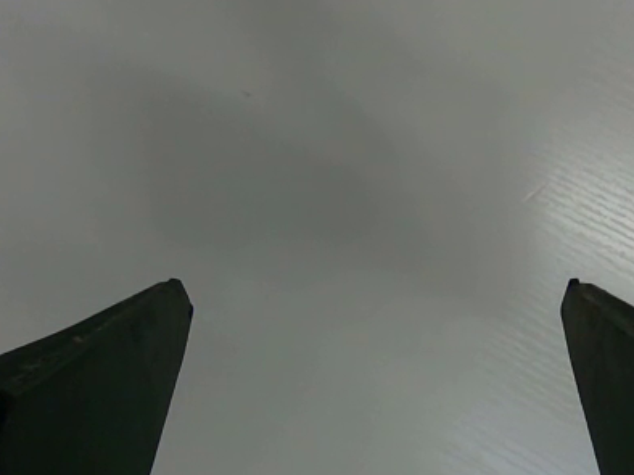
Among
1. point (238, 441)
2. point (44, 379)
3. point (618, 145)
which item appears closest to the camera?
point (44, 379)

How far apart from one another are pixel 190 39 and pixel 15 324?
0.509 ft

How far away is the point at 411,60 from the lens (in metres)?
0.25

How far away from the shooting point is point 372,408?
0.28 m

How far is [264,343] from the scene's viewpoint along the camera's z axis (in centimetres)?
28.2

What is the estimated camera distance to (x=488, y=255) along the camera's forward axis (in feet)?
0.83

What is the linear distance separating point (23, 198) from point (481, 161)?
0.20 m

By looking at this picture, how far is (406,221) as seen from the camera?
10.16 inches

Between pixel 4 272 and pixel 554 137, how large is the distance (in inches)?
9.89

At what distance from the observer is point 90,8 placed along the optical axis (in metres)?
0.28

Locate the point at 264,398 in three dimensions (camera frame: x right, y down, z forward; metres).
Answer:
(-0.022, 0.071, 0.287)

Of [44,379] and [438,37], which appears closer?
[44,379]

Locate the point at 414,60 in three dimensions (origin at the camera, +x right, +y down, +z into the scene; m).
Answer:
(0.039, -0.071, 0.247)

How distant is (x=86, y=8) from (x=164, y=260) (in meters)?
0.11

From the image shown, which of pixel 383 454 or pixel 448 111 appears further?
pixel 383 454

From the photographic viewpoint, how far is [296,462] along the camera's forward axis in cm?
28.8

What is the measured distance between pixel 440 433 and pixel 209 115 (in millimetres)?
167

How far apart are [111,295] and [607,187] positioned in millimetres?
218

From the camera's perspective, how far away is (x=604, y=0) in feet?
0.74

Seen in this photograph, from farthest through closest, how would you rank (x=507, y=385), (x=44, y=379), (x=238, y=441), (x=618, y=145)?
(x=238, y=441)
(x=507, y=385)
(x=618, y=145)
(x=44, y=379)

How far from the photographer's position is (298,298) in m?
0.28

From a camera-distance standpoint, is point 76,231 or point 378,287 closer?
point 378,287

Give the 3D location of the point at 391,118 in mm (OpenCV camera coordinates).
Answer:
(31, -48, 253)
